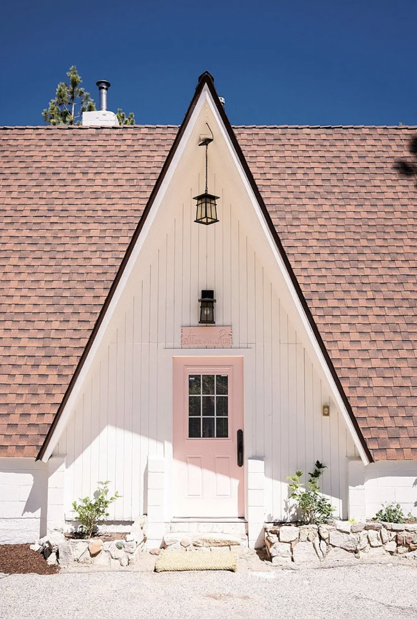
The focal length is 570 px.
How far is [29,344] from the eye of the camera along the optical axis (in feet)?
25.1

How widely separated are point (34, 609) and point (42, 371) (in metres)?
2.86

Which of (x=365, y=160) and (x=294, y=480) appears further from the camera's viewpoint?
(x=365, y=160)

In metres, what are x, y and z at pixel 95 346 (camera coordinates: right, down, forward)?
(-1.38, 0.45, 6.96)

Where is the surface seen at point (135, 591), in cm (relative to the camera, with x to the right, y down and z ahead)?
(-77, 297, 599)

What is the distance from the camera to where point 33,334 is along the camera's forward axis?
305 inches

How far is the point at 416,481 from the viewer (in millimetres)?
7215

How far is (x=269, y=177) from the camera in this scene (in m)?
9.63

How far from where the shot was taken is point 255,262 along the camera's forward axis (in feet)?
26.2

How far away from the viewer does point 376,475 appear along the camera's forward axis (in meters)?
7.28

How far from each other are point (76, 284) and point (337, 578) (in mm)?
5086

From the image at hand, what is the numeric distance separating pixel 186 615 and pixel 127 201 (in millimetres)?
6121

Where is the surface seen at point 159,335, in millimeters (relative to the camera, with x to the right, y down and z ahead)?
(-672, 359, 7836)

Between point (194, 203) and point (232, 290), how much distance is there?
1.38m

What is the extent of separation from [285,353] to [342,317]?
96 cm

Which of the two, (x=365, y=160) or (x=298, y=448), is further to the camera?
(x=365, y=160)

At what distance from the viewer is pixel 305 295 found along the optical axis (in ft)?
26.6

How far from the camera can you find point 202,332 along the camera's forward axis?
25.6 feet

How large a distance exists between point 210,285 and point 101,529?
3.52 m

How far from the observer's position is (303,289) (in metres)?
8.18

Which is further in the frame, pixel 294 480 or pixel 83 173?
pixel 83 173
